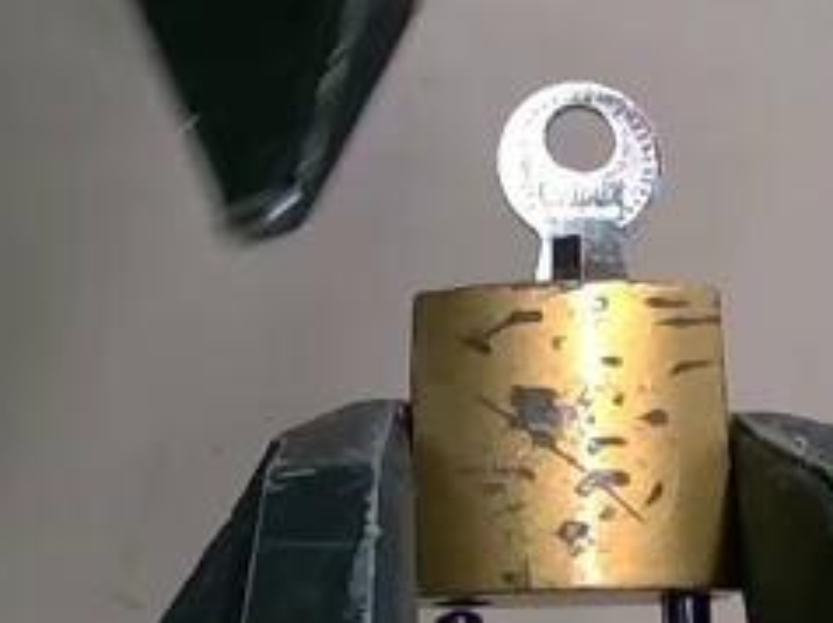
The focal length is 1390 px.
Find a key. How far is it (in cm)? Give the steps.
Position in the image: (579, 180)
Opposite edges: (509, 198), (655, 140)
Size in pixels = √((655 - 509)² + (198 - 140)²) = 157 px
Physical size ≈ 1.3 cm
Depth = focal length · physical size / size in pixels = 1390 · 1.3 / 157 = 11.5 cm
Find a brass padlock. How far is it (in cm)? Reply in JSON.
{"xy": [572, 432], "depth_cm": 9.8}
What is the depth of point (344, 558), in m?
0.081
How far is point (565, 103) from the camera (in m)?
0.117
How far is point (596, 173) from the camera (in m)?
0.119
